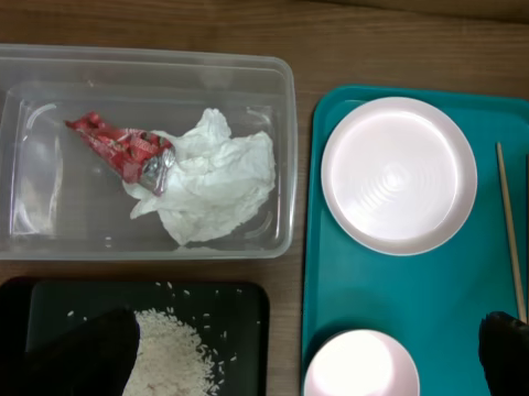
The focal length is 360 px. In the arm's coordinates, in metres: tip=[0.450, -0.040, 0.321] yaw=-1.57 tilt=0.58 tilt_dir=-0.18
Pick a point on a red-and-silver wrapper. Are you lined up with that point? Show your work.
Red-and-silver wrapper: pixel (135, 150)
Where the gripper would land: (275, 259)
Error right in the picture ≈ -0.144 m
Error up in the picture ≈ 0.110 m
Picture right, in the arm's axes = (cos(yaw), sin(yaw)) = (cos(-1.57), sin(-1.57)) = (0.001, -1.000)
Picture up, in the arm's axes = (-sin(yaw), cos(yaw)) = (1.000, 0.001)
Move = error right × picture right + error up × picture up = -0.144 × (0.001, -1.000) + 0.110 × (1.000, 0.001) = (0.110, 0.144) m
Goal = tip + move = (0.450, -0.040) + (0.110, 0.144) = (0.560, 0.104) m
Distance to move = √(0.110² + 0.144²) = 0.181 m
Lined up (within 0.02 m)? 0.181 ≥ 0.02, so no
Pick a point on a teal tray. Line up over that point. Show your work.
Teal tray: pixel (421, 297)
Where the gripper would land: (275, 259)
Error right in the picture ≈ 0.174 m
Error up in the picture ≈ -0.044 m
Picture right, in the arm's axes = (cos(yaw), sin(yaw)) = (cos(-1.57), sin(-1.57)) = (0.001, -1.000)
Picture up, in the arm's axes = (-sin(yaw), cos(yaw)) = (1.000, 0.001)
Move = error right × picture right + error up × picture up = 0.174 × (0.001, -1.000) + (-0.044) × (1.000, 0.001) = (-0.044, -0.174) m
Goal = tip + move = (0.450, -0.040) + (-0.044, -0.174) = (0.406, -0.214) m
Distance to move = √((-0.044)² + (-0.174)²) = 0.179 m
Lined up to begin with (within 0.02 m)? 0.179 ≥ 0.02, so no
